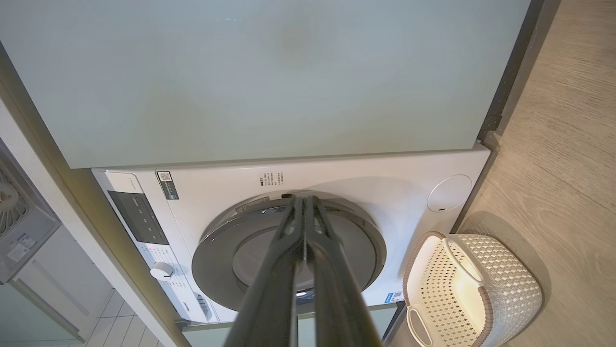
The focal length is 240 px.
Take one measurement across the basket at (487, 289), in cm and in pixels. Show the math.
True span ≈ 31.6 cm
Endpoints: (403, 289), (540, 289)
Span in the image = 540 - 403 = 137 px
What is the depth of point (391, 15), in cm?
33.4
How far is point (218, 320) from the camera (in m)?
0.743
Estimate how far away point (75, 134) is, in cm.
36.3
